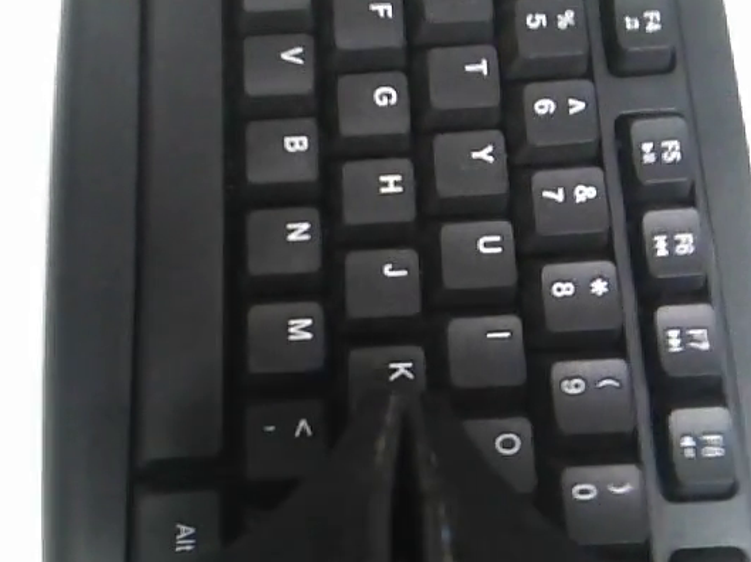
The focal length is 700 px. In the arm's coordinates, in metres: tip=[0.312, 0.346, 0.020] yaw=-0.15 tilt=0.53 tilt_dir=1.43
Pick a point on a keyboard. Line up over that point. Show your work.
Keyboard: pixel (467, 185)
Where the gripper would land: (402, 475)
Gap right in the image: about 0.013 m
Gap up in the image: about 0.057 m
Image right, in the arm's axes = (cos(yaw), sin(yaw)) = (cos(-0.15), sin(-0.15)) = (0.989, -0.149)
Image up, in the arm's axes = (-sin(yaw), cos(yaw)) = (0.149, 0.989)
Move = gap right * image right + gap up * image up = 0.013 * (0.989, -0.149) + 0.057 * (0.149, 0.989) = (0.021, 0.054) m
Target = tip + move = (0.312, 0.346) + (0.021, 0.054) = (0.333, 0.400) m
Length of the move = sqrt(0.021^2 + 0.054^2) = 0.058 m
Lined up to begin with (within 0.02 m)? 0.058 >= 0.02, so no
